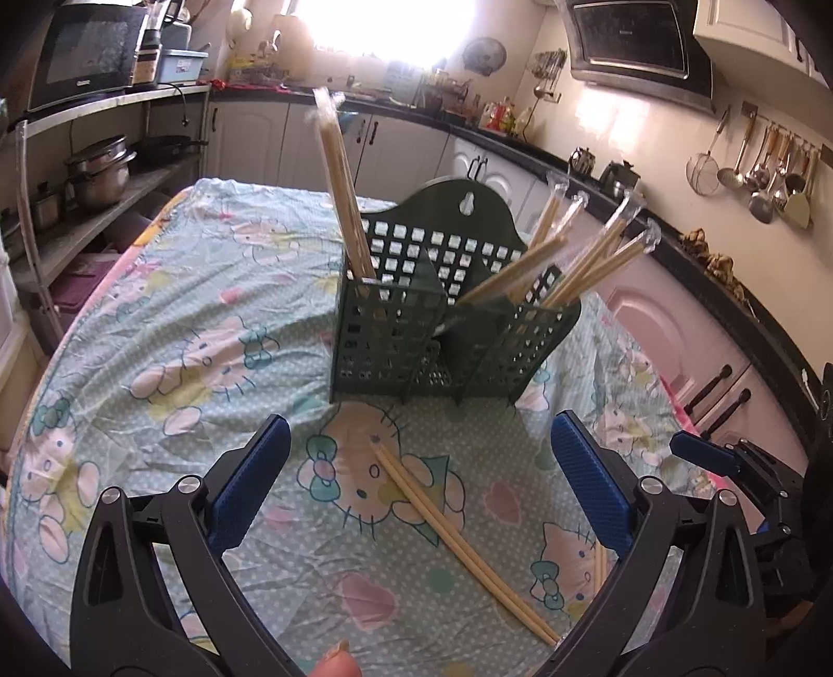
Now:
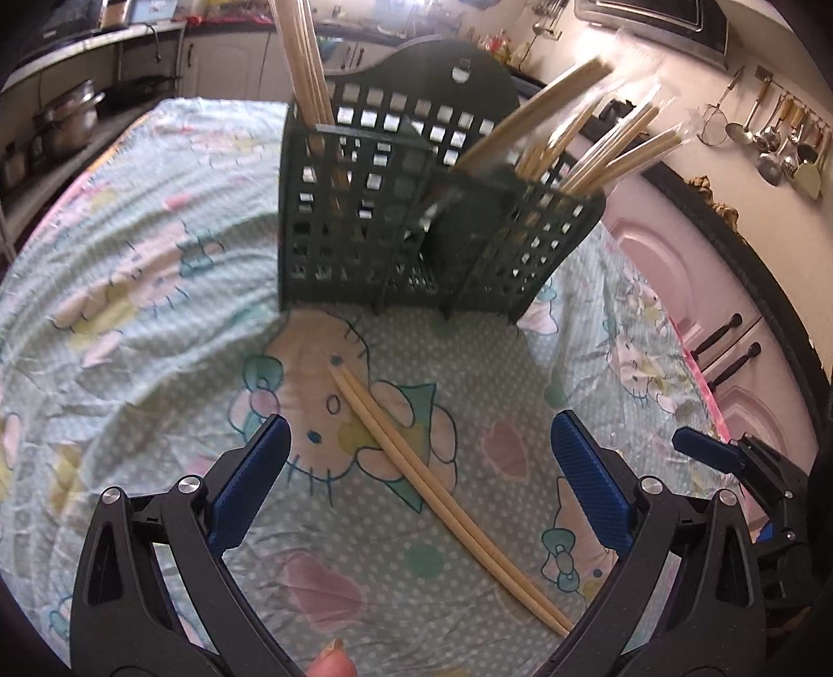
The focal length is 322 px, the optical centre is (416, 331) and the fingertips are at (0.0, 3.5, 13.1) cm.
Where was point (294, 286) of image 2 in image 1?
[342, 383]
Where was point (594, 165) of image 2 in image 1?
[572, 279]
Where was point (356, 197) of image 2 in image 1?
[391, 324]
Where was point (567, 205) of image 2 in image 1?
[548, 316]
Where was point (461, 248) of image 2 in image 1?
[468, 354]
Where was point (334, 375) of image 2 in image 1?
[374, 450]
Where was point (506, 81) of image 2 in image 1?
[503, 207]
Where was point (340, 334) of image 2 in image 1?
[378, 420]
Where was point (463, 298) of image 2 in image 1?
[470, 388]
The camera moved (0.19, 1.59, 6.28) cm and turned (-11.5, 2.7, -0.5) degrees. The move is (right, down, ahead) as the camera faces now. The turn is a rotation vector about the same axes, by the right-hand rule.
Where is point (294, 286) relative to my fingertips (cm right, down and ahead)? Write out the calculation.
Same point in image 1: (342, 383)
Lens distortion: too large to triangulate
Depth ≈ 16.7 cm
Right of the camera ≈ -6.7 cm
Down from the camera ≈ -2.5 cm
From the fingertips = (right, down, depth) − fingertips = (-6.7, -2.5, 16.7) − (0.0, 3.5, 13.1) = (-6.7, -6.0, 3.6) cm
Would the fingertips close on that exact spot? no
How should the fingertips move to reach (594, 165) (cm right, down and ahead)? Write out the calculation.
Same point in image 1: (572, 279)
Lens distortion: too large to triangulate
Depth ≈ 14.8 cm
Right of the camera ≈ 10.4 cm
Down from the camera ≈ -9.7 cm
From the fingertips = (right, down, depth) − fingertips = (10.4, -9.7, 14.8) − (0.0, 3.5, 13.1) = (10.4, -13.2, 1.7) cm
Would the fingertips close on that exact spot? no
